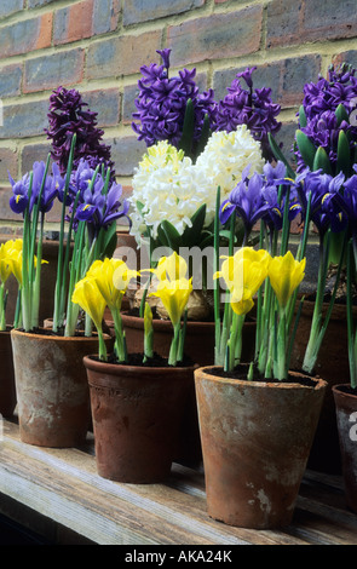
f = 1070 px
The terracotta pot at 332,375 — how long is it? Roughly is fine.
0.2 metres.
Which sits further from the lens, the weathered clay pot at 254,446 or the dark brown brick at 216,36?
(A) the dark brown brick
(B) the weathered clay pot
(A) the dark brown brick
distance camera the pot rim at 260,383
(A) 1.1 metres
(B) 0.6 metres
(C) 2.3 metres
(A) 1.1 metres
